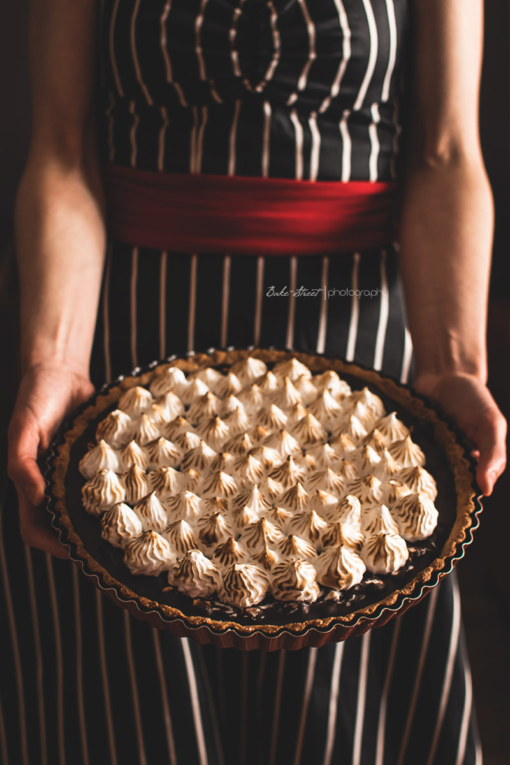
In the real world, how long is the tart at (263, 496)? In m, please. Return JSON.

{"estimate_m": 0.289}

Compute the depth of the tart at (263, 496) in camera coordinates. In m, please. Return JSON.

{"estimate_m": 0.642}

